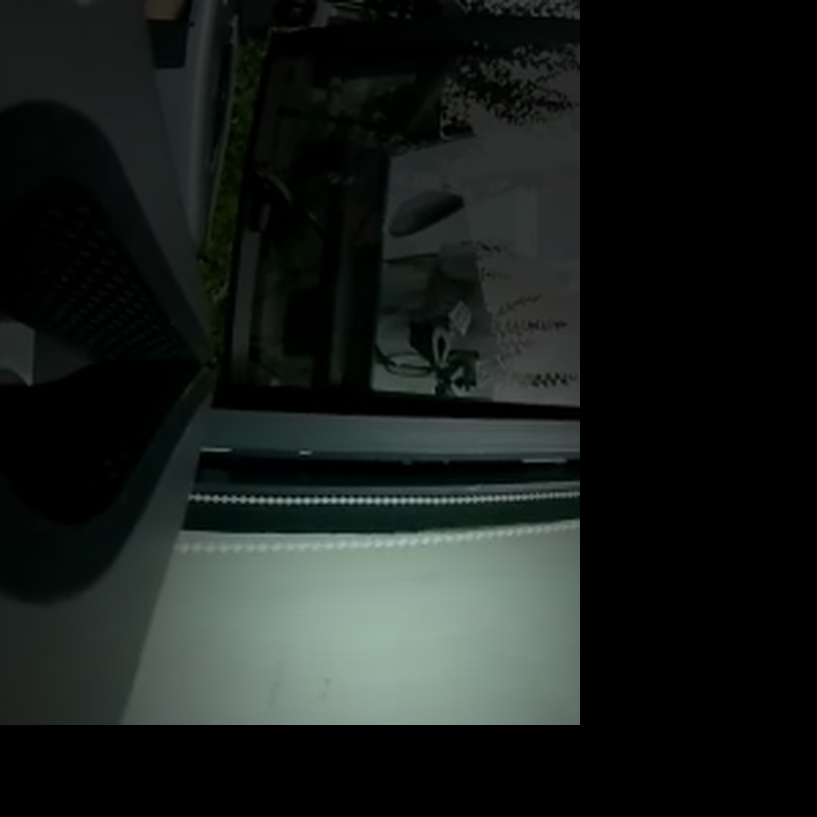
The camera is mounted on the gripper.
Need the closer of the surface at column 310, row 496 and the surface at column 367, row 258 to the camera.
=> The surface at column 310, row 496
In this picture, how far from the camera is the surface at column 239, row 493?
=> About 0.281 m
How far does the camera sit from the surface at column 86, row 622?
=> About 0.058 m
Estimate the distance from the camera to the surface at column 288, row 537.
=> About 0.265 m
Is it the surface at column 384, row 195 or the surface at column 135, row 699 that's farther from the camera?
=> The surface at column 384, row 195
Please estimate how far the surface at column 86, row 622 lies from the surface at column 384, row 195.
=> About 0.611 m
